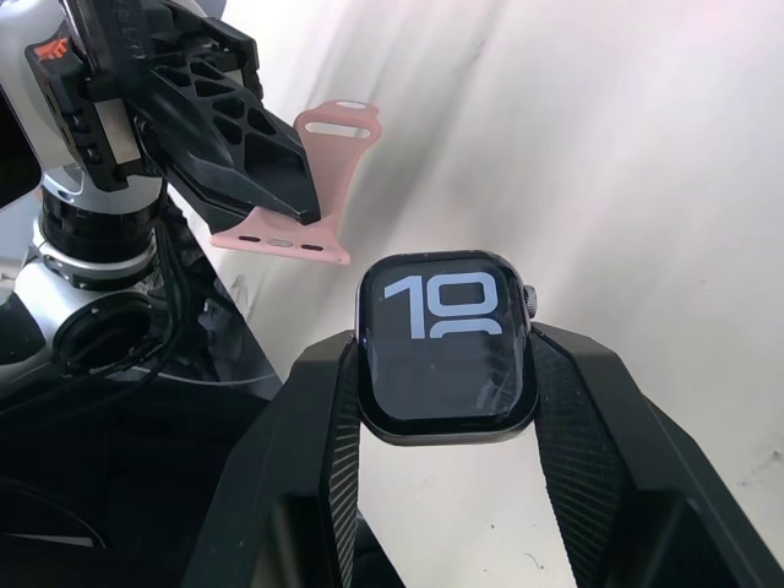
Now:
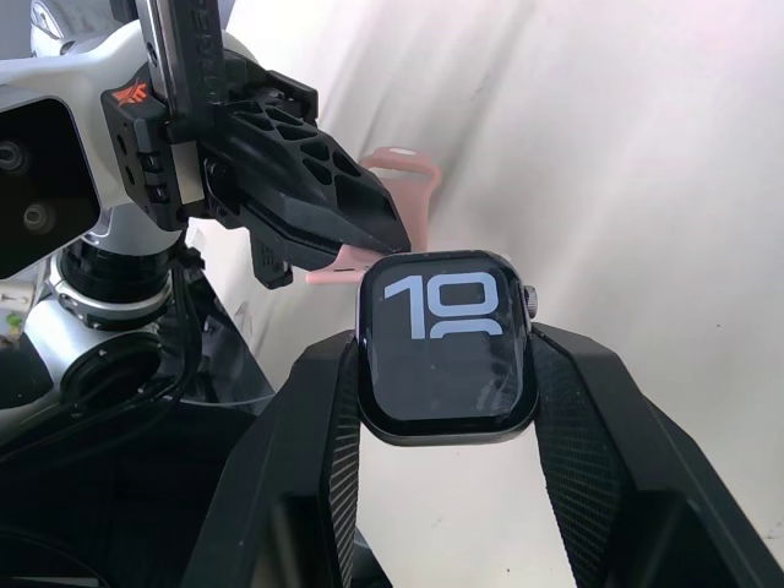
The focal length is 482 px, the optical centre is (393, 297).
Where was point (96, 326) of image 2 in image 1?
[82, 286]
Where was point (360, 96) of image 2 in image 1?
[349, 63]
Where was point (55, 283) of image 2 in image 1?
[39, 245]
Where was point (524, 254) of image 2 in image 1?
[498, 213]
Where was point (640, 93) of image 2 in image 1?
[615, 50]
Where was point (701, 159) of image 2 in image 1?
[670, 114]
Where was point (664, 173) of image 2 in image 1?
[634, 129]
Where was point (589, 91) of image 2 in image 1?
[567, 50]
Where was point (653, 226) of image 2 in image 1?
[621, 181]
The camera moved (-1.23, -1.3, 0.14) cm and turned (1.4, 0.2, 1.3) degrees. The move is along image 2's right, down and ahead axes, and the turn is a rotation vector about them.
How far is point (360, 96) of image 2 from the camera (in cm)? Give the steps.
Match in image 1: (349, 63)
Lens distortion: small
Without the rotation = (349, 63) rotated by (-1.4, -0.2, -1.3) degrees = (343, 78)
Disparity in y = 78 - 96 = -18 px
Pixels from centre = 78 - 297 = -219 px
Depth = (focal length * move down - pixels from centre * move ahead) / disparity = (482 * (-1.3) - (-219) * 0.14) / (-18) = (-626.6 - (-30.66)) / (-18) = -595.94 / (-18) = 33.1 cm
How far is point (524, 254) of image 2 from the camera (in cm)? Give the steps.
Match in image 1: (498, 213)
Lens distortion: small
Without the rotation = (498, 213) rotated by (-1.4, -0.2, -1.3) degrees = (494, 223)
Disparity in y = 223 - 254 = -31 px
Pixels from centre = 223 - 297 = -74 px
Depth = (focal length * move down - pixels from centre * move ahead) / disparity = (482 * (-1.3) - (-74) * 0.14) / (-31) = (-626.6 - (-10.36)) / (-31) = -616.24 / (-31) = 19.9 cm
